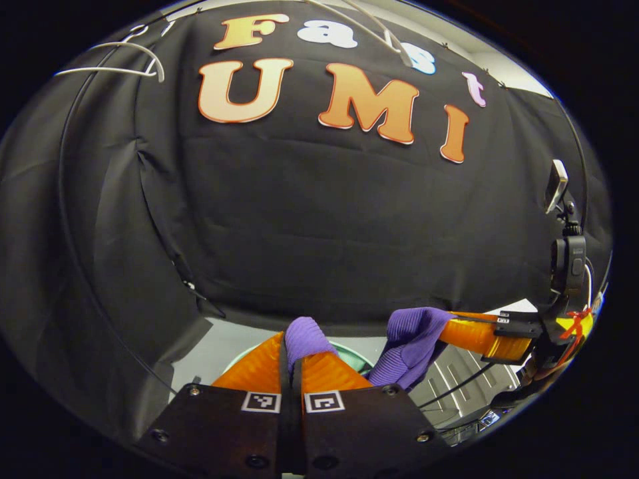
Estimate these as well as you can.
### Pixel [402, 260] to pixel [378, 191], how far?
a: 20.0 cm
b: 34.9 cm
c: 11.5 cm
b

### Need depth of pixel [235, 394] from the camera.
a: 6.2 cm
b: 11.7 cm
a

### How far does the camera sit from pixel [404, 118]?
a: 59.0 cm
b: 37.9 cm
a

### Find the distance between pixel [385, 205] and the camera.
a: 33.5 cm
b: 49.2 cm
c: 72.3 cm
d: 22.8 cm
c

